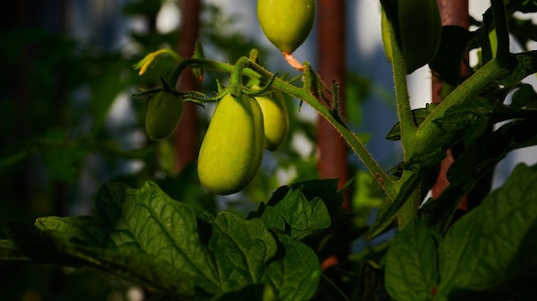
Where along the depth axis is the fuzzy stem seen at (308, 99), counting from the camera?
Answer: 693 millimeters.
Where along the depth axis is the green leaf seen at (512, 233), counting from the camera?
Answer: 539 millimeters.
Where along the depth axis is the unripe tomato seen at (232, 146), counting from the camera?
Answer: 693 millimeters.
Where along the depth axis is the spot at pixel (435, 154), counting from the camera?
Answer: 573 millimeters.
Where along the depth axis is the spot at pixel (411, 210), counting from the camera?
Answer: 640 millimeters.
Where along the depth axis is the spot at pixel (434, 154), counting from the camera?
Answer: 574 millimeters.
How far back from the lens is the spot at pixel (490, 149)?
Answer: 602 millimeters.
